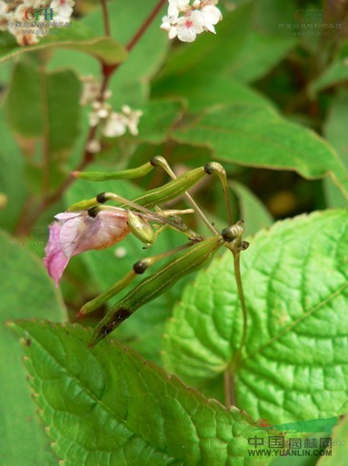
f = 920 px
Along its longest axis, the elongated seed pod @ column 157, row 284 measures 3 cm.
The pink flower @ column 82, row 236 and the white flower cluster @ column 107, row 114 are 8 cm apart.
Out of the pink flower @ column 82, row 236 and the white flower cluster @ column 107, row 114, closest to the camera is the pink flower.
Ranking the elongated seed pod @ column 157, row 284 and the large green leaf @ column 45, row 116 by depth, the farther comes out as the large green leaf.
